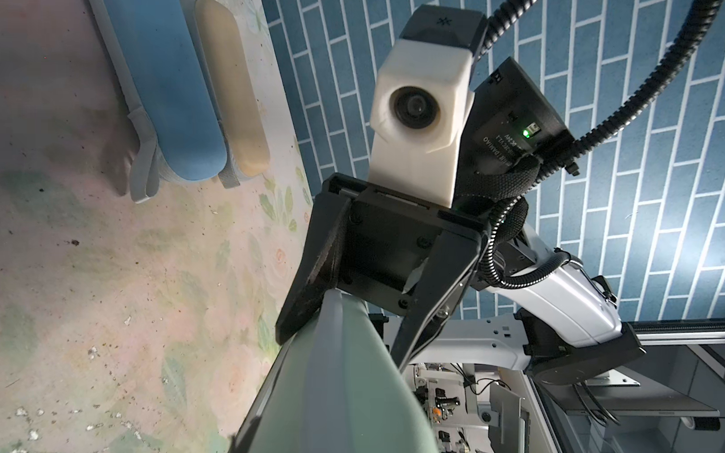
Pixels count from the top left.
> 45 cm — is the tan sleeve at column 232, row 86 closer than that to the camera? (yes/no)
Yes.
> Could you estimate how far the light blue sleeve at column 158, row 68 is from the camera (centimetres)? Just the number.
23.3
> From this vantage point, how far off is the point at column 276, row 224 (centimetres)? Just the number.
47.4
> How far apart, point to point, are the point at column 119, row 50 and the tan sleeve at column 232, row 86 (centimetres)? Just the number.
12.0
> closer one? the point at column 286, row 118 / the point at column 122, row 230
point at column 122, row 230
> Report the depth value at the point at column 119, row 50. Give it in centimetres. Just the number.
21.9
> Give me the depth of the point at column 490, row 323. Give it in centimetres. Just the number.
44.7
